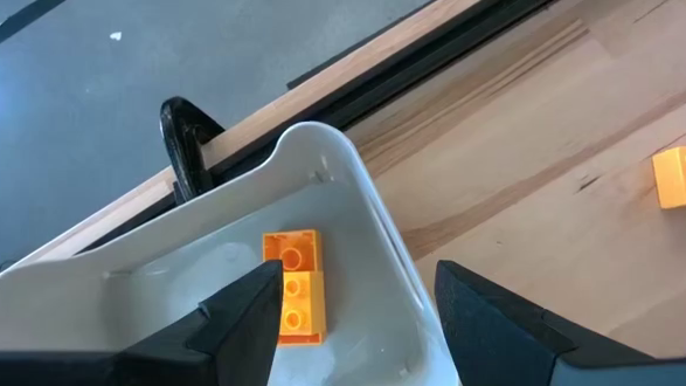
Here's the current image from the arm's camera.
For the next grasp on the yellow-orange block at (x=677, y=163), shift left or shift right? Tell me briefly.
The yellow-orange block at (x=677, y=163)? right.
Determine the axial distance between the fingertips and the yellow-orange block at (x=677, y=163). (in inches) Tell me briefly.
I'd say 4.2 inches.
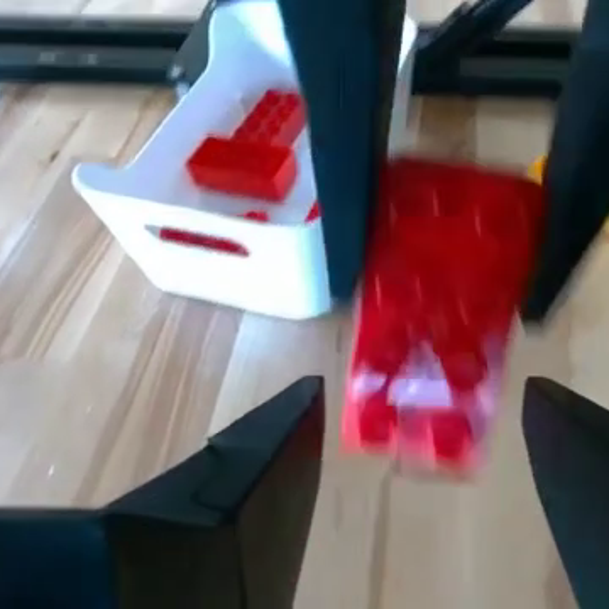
For the next grasp on the red block at (x=241, y=168), shift left or shift right? Tell me briefly.
The red block at (x=241, y=168)? left.
Determine the axial distance between the fingertips and the red block at (x=241, y=168). (in inches) Tell me briefly.
I'd say 10.3 inches.
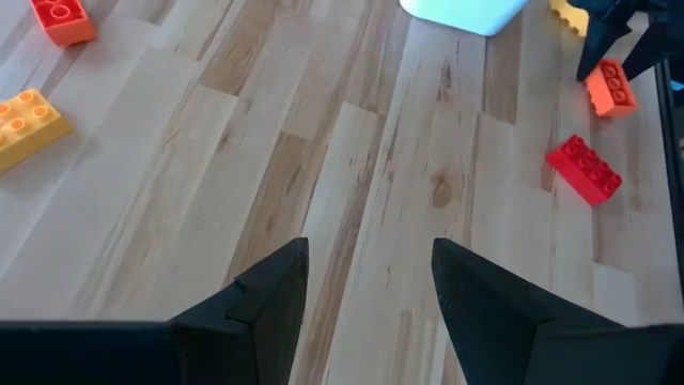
For the next grasp on the yellow-orange block at (x=34, y=124), shift left or shift right? Tell me briefly.
The yellow-orange block at (x=34, y=124)? left.
Determine the axial distance between the fingertips and the orange-red block at (x=67, y=26). (in inches) Tell me briefly.
I'd say 8.1 inches.
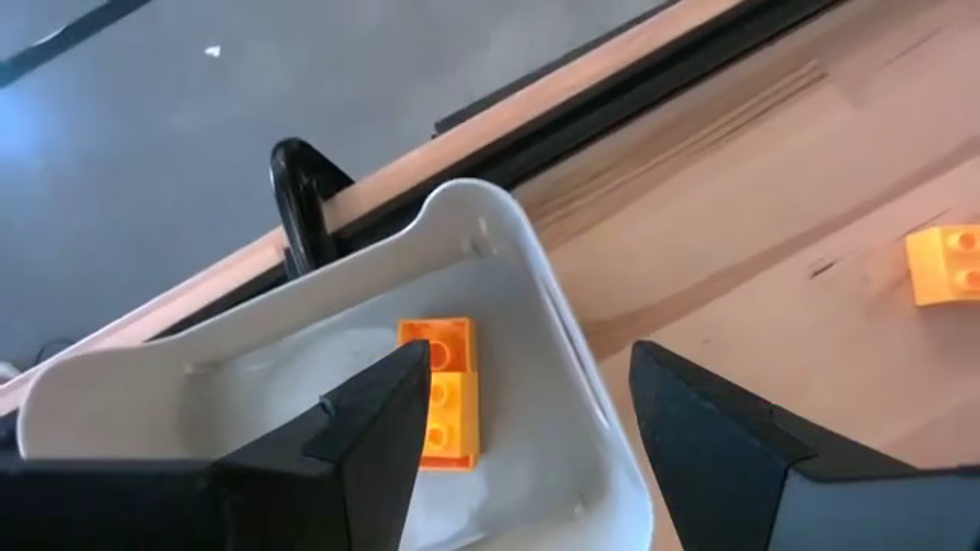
For the next grasp on the yellow-orange block at (x=940, y=247), shift left or shift right? Tell me briefly.
The yellow-orange block at (x=940, y=247)? right.
Determine the axial distance between the fingertips and the yellow-orange block at (x=940, y=247). (in inches) Tell me briefly.
I'd say 4.1 inches.
